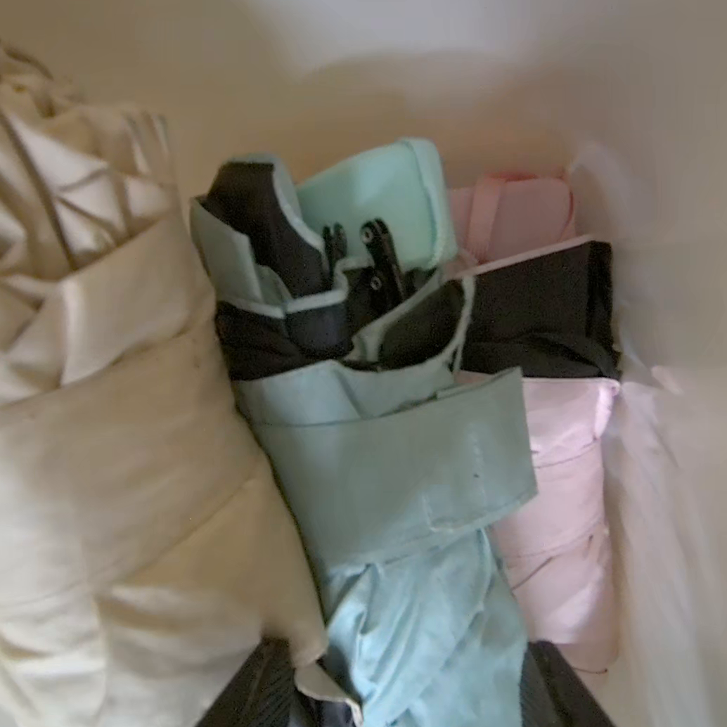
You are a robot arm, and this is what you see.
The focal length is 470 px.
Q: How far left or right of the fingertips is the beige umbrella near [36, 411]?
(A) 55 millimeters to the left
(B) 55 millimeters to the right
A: A
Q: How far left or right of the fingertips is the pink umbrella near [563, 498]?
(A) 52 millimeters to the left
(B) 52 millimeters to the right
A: B
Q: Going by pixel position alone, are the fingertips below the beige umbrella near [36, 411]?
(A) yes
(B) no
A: A
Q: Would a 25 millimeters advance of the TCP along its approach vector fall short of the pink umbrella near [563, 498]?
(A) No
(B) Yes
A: B
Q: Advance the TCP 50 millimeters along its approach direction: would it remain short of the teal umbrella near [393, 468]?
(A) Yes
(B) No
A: B
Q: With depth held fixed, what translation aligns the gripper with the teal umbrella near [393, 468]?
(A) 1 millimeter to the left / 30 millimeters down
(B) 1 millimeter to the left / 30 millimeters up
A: B
